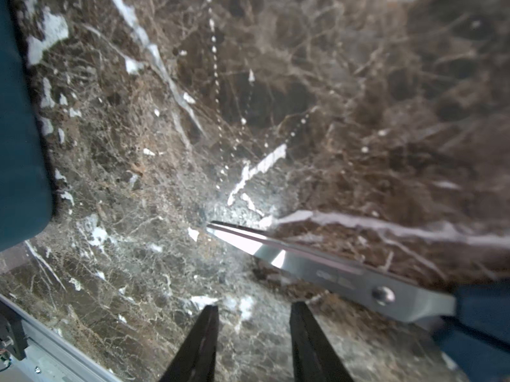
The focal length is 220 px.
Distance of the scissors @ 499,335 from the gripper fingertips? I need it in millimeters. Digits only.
82
